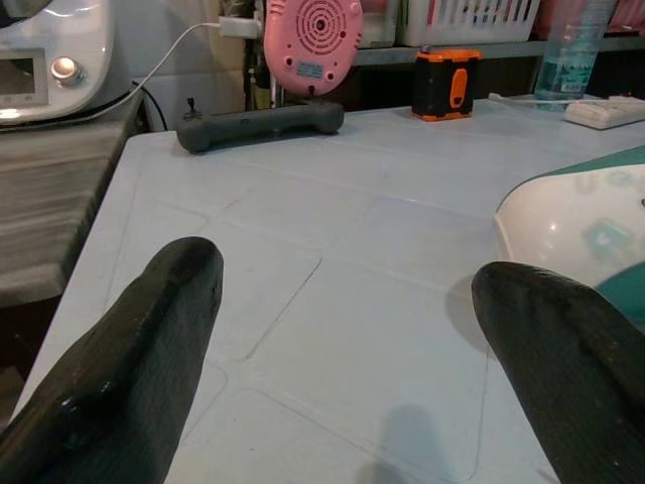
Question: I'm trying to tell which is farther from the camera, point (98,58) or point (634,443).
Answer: Point (98,58).

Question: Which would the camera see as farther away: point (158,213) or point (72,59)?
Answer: Point (72,59).

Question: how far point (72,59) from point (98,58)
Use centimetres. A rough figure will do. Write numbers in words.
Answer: Three centimetres.

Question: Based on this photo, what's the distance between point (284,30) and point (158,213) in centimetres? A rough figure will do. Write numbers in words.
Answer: Thirty centimetres.

